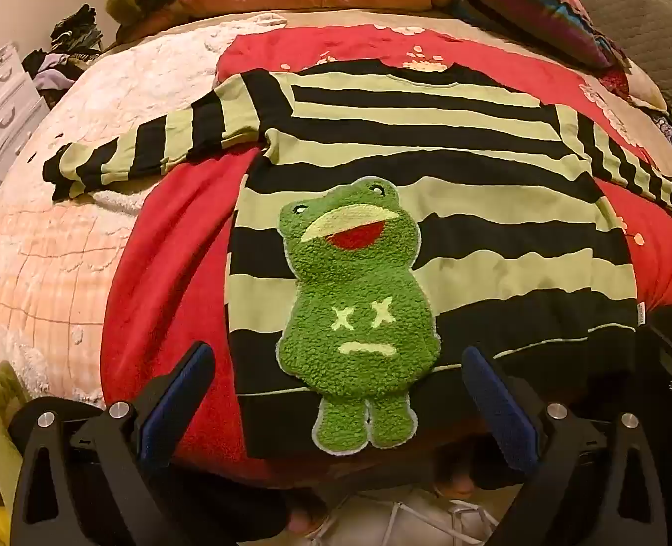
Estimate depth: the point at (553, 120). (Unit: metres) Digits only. 0.340
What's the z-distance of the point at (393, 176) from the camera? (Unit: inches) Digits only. 10.5
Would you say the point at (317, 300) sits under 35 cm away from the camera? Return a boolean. true
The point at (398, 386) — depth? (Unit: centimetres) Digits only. 17.8
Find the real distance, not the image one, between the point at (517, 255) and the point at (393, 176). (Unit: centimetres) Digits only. 13.4
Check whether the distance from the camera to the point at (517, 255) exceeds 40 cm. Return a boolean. false
